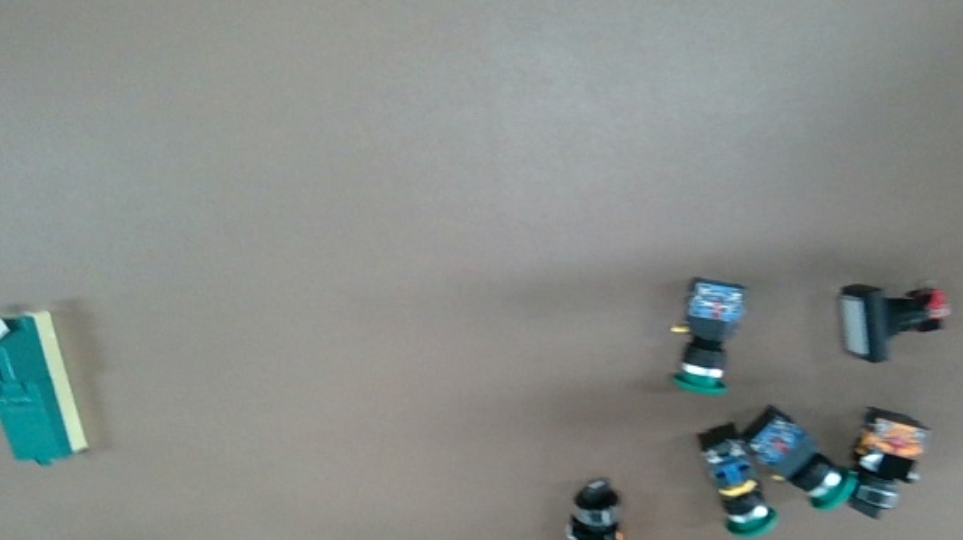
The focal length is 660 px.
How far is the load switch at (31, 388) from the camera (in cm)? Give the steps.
Actual size ~ 12.0 cm
Opposite edges: (11, 316), (52, 461)
Size in pixels = sqrt((52 - 11)**2 + (461 - 316)**2) = 151 px
Distance from the camera = focal length * actual size / size in pixels = 660 * 12.0 / 151 = 52.5 cm
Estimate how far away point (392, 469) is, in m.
0.538
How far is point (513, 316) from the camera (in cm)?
49.6
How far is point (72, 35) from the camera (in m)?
0.475
